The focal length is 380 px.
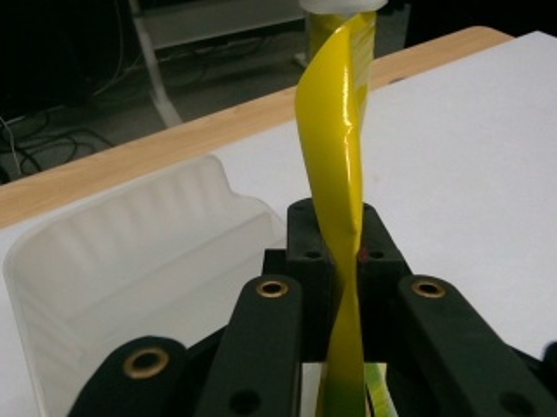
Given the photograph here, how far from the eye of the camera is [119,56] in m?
1.537

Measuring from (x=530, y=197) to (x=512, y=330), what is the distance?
5.36 inches

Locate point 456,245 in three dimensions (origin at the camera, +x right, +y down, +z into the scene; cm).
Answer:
(13.9, 2.9, 28.9)

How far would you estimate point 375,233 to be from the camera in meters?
0.092

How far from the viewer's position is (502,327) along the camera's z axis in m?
0.243

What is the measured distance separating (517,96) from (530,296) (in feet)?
0.899

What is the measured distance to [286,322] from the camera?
0.064 metres

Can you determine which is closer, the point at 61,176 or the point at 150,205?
the point at 150,205

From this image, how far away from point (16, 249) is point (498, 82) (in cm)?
50.5

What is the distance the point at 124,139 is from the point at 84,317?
1362 millimetres

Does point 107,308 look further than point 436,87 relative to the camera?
No

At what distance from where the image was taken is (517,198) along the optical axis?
0.319 meters

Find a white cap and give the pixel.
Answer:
(340,6)

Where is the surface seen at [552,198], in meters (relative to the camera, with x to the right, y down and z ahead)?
(0.237, -0.008, 0.317)

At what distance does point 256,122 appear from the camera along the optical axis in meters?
0.441

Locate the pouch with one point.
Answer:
[338,174]

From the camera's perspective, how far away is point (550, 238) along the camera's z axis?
0.289m

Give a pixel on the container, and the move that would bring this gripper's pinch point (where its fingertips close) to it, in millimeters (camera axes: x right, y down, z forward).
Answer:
(138,261), offset (-106, 28, 139)

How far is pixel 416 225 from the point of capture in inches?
11.99

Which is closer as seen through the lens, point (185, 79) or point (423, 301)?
point (423, 301)
